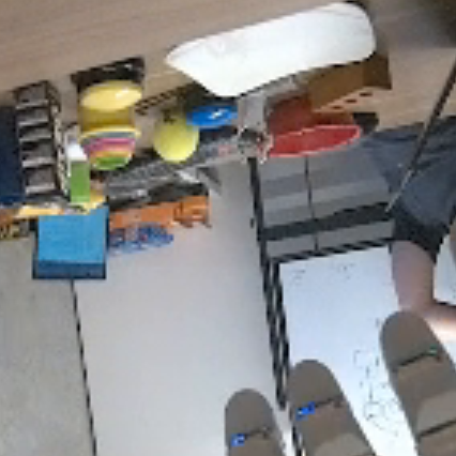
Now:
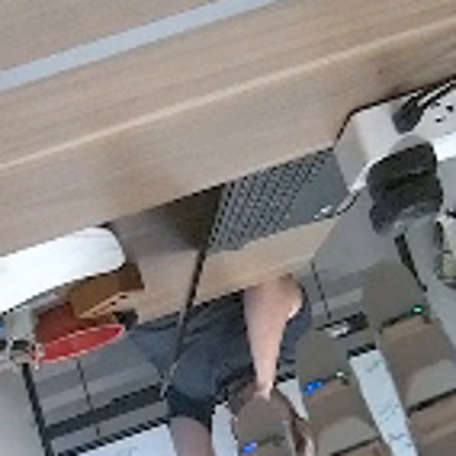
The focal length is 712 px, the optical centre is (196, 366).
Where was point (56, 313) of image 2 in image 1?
[291, 104]
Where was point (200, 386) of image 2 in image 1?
[432, 211]
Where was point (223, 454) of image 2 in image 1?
[442, 289]
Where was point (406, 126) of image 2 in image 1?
out of view
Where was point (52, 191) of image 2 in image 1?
out of view
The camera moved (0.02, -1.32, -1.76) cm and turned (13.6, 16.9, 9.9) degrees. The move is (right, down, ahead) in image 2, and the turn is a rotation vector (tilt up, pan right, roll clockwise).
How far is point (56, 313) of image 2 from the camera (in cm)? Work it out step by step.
Match in image 1: (291, 104)
Lens distortion: small, but non-square pixels can throw off triangulation
Depth by eye ≈ 106.3 cm
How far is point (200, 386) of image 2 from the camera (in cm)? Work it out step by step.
Match in image 1: (432, 211)
Lens distortion: small, but non-square pixels can throw off triangulation
Depth by eye ≈ 186.3 cm
